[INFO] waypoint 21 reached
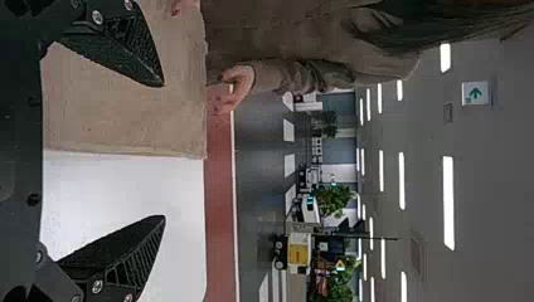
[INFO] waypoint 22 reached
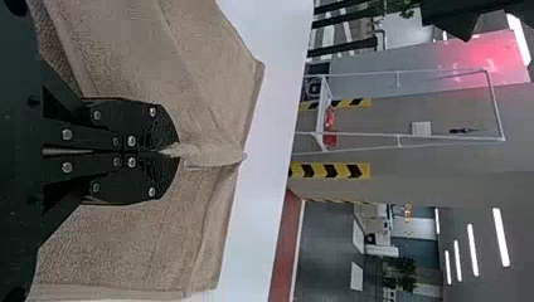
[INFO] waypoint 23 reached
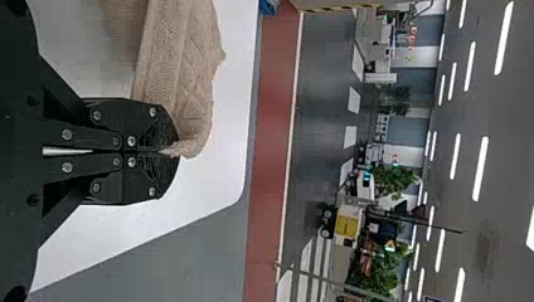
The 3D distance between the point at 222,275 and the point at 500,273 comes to 4.1 m.
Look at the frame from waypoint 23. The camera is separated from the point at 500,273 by 3.9 m.
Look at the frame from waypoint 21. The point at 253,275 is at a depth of 4.0 m.
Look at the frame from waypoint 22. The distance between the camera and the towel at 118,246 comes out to 0.2 m.
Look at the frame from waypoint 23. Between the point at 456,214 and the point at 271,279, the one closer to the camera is the point at 271,279.
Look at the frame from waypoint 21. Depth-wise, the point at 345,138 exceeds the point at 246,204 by 8.8 m.
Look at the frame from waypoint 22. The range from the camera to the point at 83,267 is 0.2 m.
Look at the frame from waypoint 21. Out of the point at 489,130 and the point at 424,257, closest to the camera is the point at 489,130.
